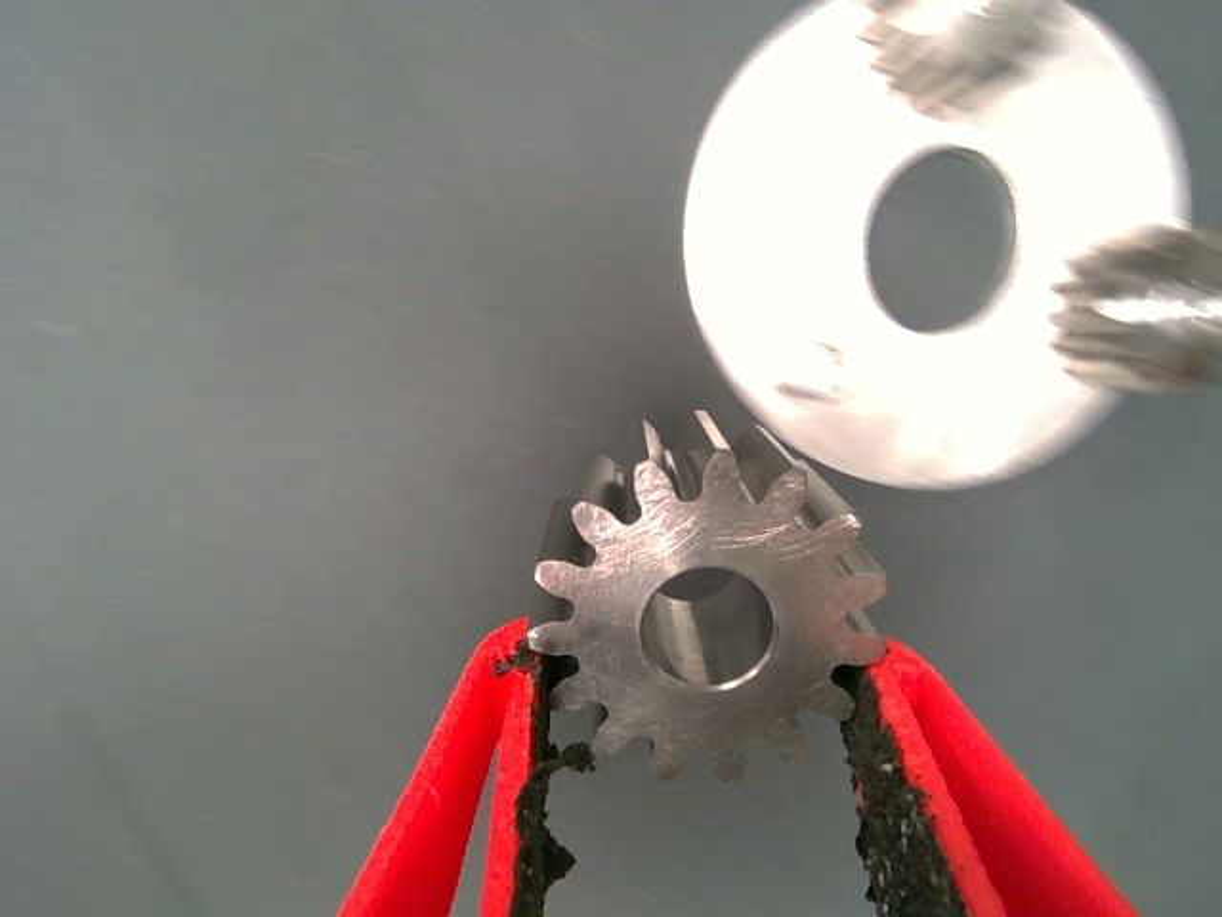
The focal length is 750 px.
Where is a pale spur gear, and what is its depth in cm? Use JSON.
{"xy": [694, 667], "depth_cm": 8.8}
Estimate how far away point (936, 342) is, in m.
0.21
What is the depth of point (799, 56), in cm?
19.8
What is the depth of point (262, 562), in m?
0.22
